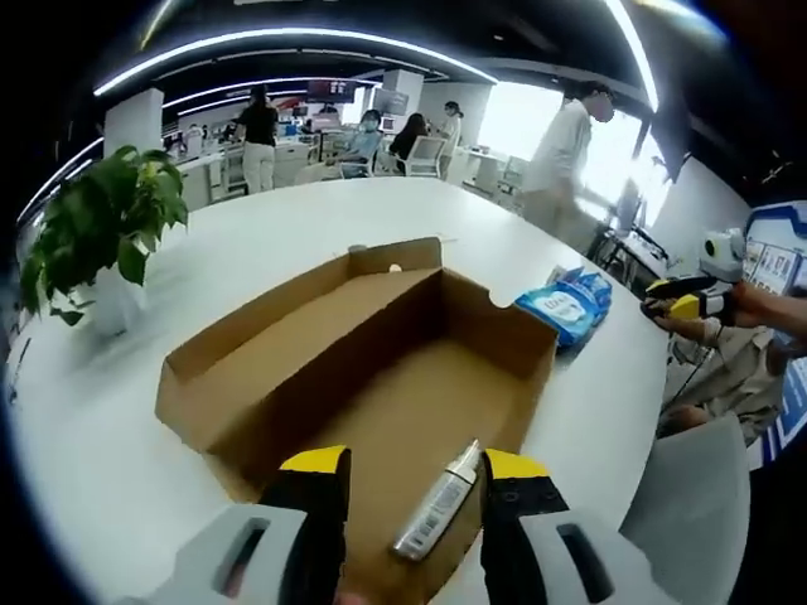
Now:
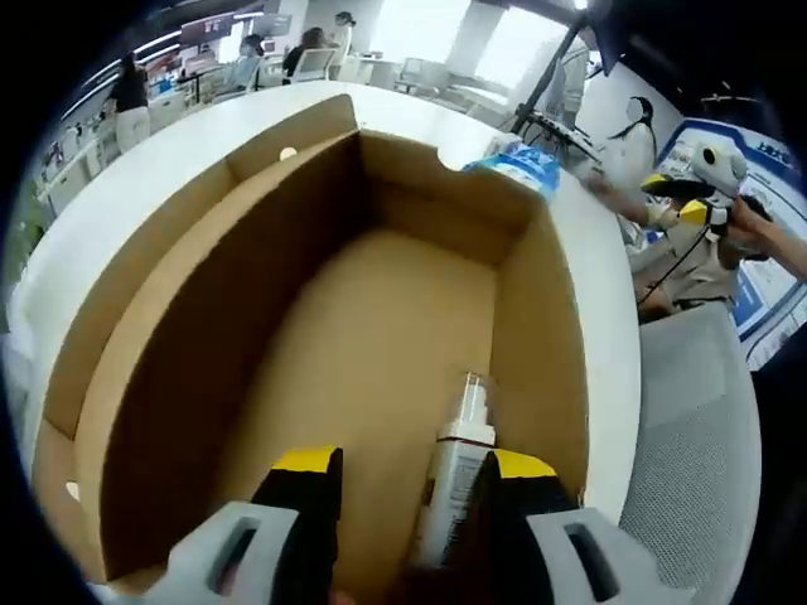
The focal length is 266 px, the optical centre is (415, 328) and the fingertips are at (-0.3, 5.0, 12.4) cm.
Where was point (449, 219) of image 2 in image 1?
[493, 340]
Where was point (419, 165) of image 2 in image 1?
[476, 300]
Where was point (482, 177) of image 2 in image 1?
[517, 313]
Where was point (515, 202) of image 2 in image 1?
[537, 333]
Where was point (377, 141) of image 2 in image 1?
[452, 279]
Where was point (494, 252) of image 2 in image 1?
[523, 366]
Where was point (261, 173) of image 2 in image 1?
[373, 276]
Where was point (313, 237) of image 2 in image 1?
[400, 337]
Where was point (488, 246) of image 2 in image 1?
[517, 361]
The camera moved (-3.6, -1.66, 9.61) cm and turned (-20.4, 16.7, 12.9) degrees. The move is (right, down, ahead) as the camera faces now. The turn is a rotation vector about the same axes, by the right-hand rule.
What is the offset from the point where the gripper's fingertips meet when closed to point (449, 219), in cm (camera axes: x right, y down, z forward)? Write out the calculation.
Same point in image 1: (493, 340)
Lens distortion: small
Without the rotation = (493, 340) rotated by (20.4, -16.7, -12.9) degrees = (405, 235)
Disparity in x = 405 - 449 = -44 px
Pixels from centre = 405 - 415 = -10 px
Depth = (focal length * move right - pixels from centre * move ahead) / disparity = (266 * (-3.6) - (-10) * 9.61) / (-44) = (-957.6 - (-96.1)) / (-44) = -861.5 / (-44) = 19.6 cm
Right of the camera ~ 2.7 cm
Down from the camera ~ -8.5 cm
Offset = (right, down, depth) - fingertips = (2.7, -8.5, 19.6) - (-0.3, 5.0, 12.4) = (3.0, -13.5, 7.2) cm
Would closing now pinch that exact spot? no
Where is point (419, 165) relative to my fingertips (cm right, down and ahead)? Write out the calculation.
Same point in image 1: (476, 300)
Lens distortion: large, but it mostly cancels out here
Without the rotation = (476, 300) rotated by (20.4, -16.7, -12.9) degrees = (380, 192)
Disparity in x = 380 - 419 = -39 px
Pixels from centre = 380 - 415 = -35 px
Depth = (focal length * move right - pixels from centre * move ahead) / disparity = (266 * (-3.6) - (-35) * 9.61) / (-39) = (-957.6 - (-336.35)) / (-39) = -621.25 / (-39) = 15.9 cm
Right of the camera ~ 0.3 cm
Down from the camera ~ -11.2 cm
Offset = (right, down, depth) - fingertips = (0.3, -11.2, 15.9) - (-0.3, 5.0, 12.4) = (0.6, -16.2, 3.5) cm
Would closing now pinch that exact spot? no
